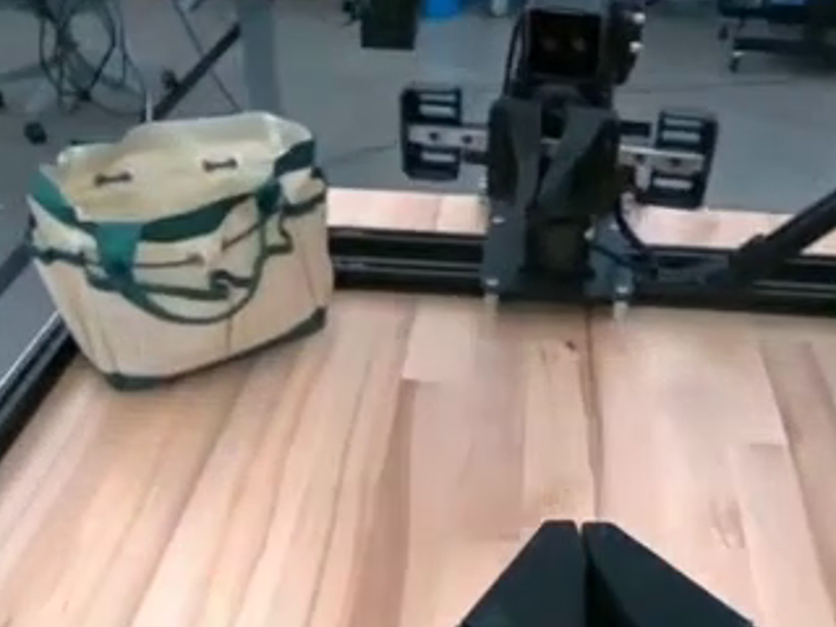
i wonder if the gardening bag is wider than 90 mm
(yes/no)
Yes
